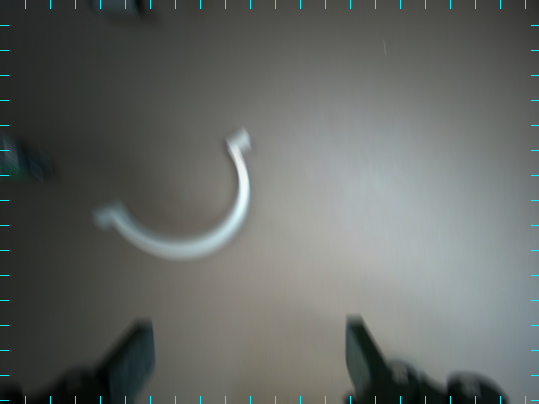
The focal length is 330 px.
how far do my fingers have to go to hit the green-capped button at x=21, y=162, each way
256 mm left, then 92 mm up, then 188 mm forward.
